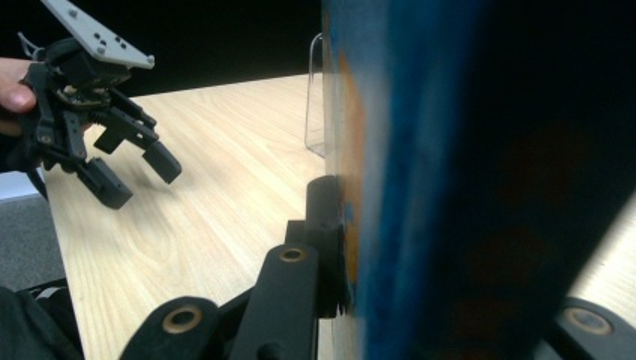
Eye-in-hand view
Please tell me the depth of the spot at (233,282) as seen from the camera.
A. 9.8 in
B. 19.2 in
A
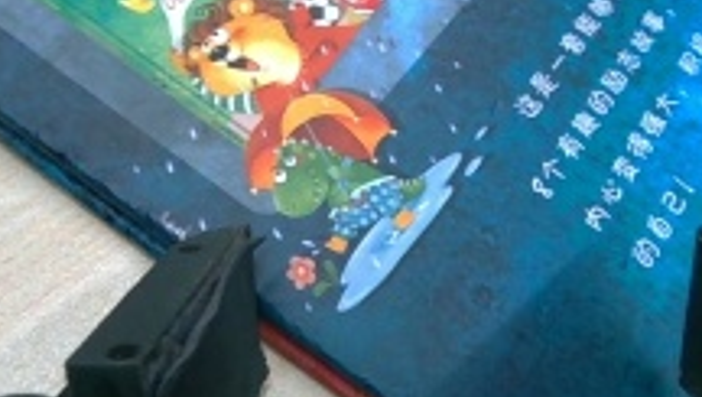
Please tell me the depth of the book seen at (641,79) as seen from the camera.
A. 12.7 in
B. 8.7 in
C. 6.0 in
C
